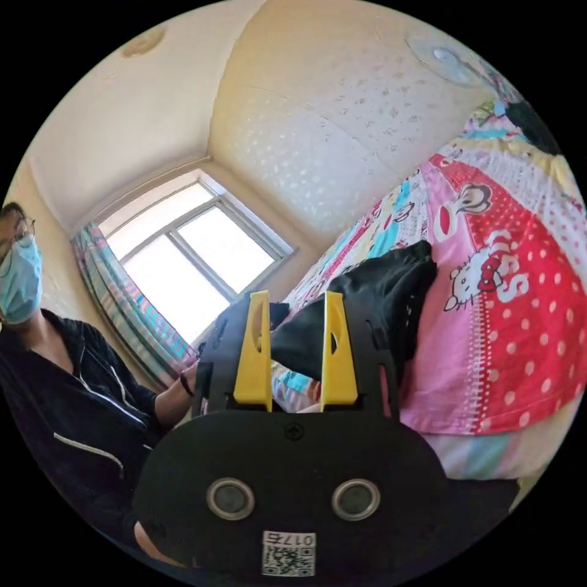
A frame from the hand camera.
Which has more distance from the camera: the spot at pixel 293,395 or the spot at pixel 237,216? the spot at pixel 237,216
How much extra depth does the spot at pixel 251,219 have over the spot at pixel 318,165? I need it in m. 0.70m
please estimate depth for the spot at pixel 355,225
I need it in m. 1.36m
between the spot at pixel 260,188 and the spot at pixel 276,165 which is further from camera the spot at pixel 260,188
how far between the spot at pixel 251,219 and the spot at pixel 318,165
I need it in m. 1.07m
